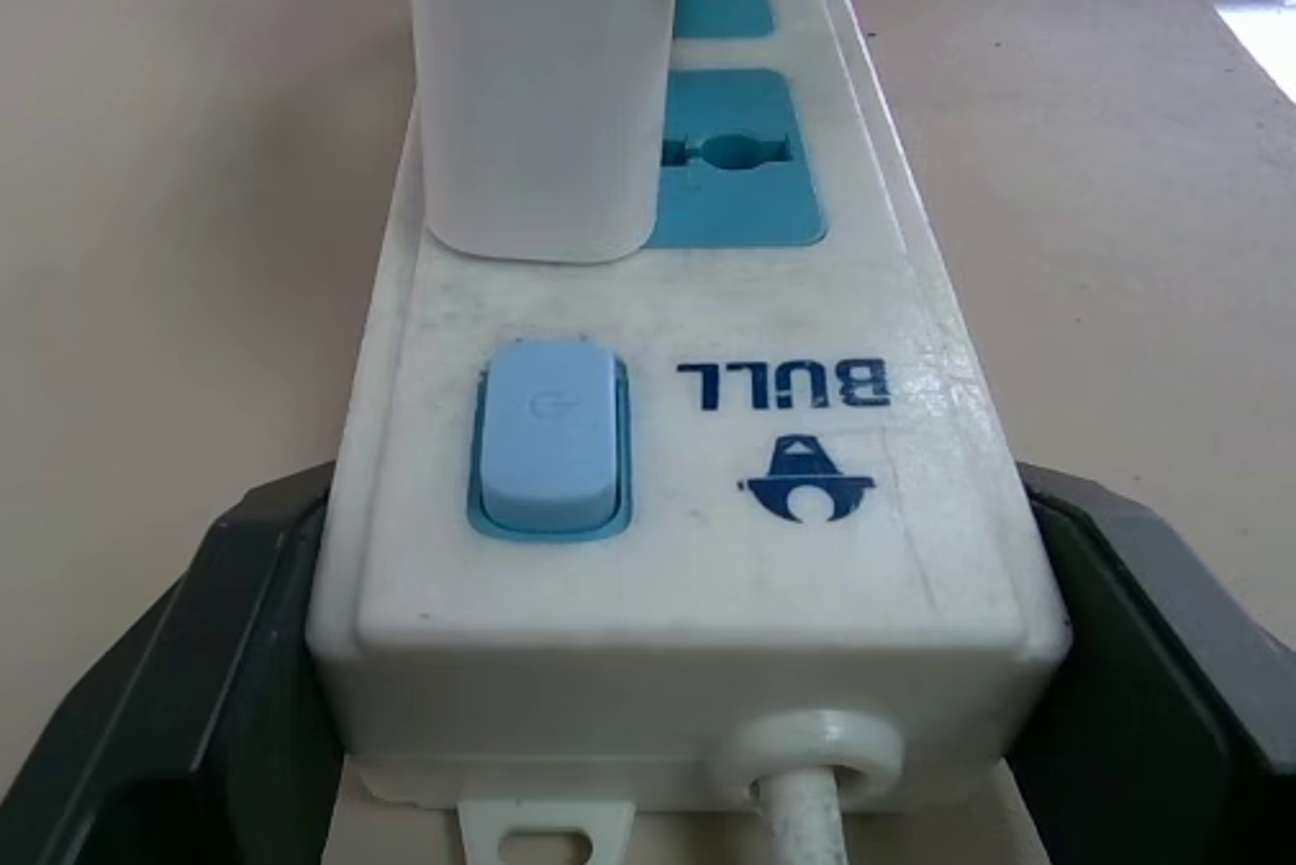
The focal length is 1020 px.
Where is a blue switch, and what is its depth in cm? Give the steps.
Location: (547, 442)
Endpoints: (478, 437), (619, 437)
Size in pixels = 619 - 478 = 141 px
Real size ~ 1.1 cm
Depth = focal length * real size / size in pixels = 1020 * 1.1 / 141 = 8.0 cm
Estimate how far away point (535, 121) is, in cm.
8.7
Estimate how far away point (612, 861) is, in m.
0.089
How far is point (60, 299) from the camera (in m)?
0.148
